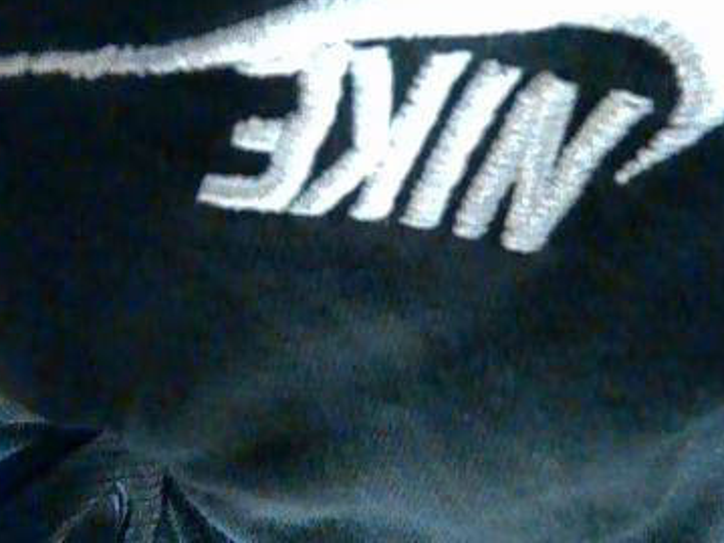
Say the depth of the black Nike garment at pixel (x=410, y=319). No need to be exact. Answer in a sentence.
The z-distance from the camera to the black Nike garment at pixel (x=410, y=319) is 8 cm.

